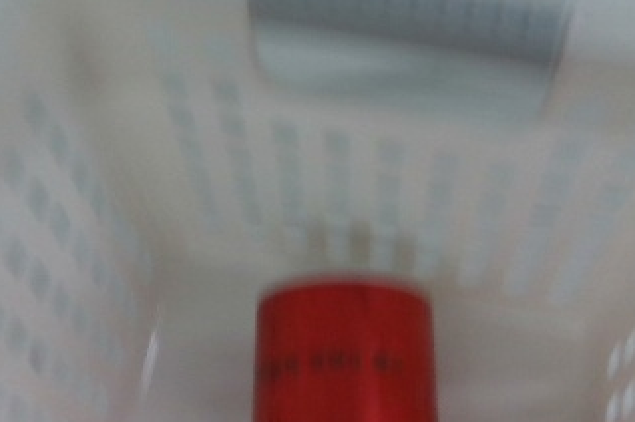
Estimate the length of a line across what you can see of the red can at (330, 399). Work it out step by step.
True size ≈ 5.8 cm
Edge pixels: (255, 399), (434, 399)
Apparent size = 434 - 255 = 179 px
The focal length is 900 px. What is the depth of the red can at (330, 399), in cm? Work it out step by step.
Distance from the camera = focal length · true size / apparent size = 900 · 5.8 / 179 = 29.2 cm
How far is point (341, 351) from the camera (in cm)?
28.5
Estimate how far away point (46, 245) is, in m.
0.265
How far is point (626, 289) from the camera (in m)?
0.305
